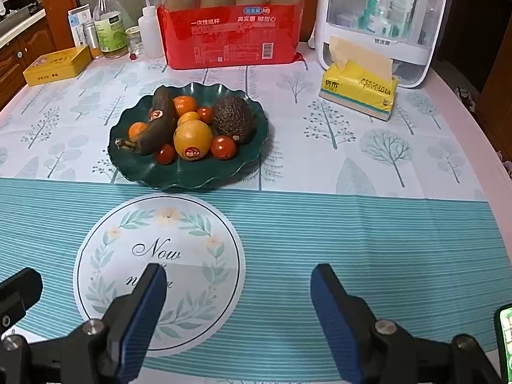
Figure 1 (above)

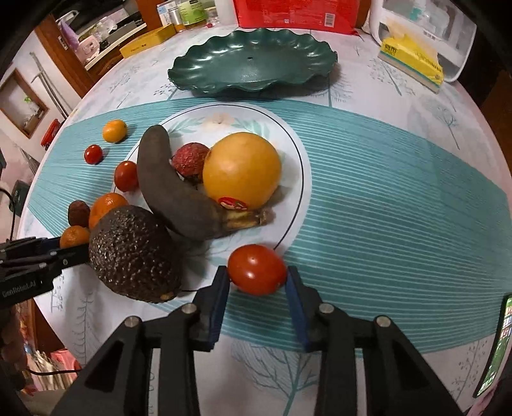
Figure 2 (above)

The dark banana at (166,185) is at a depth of 0.126 m.
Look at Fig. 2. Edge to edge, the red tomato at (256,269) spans 0.033 m.
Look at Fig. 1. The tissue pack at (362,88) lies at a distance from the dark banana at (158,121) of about 0.340 m.
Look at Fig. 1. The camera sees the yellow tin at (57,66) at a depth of 0.590 m.
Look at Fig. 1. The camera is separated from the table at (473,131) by 0.462 m.
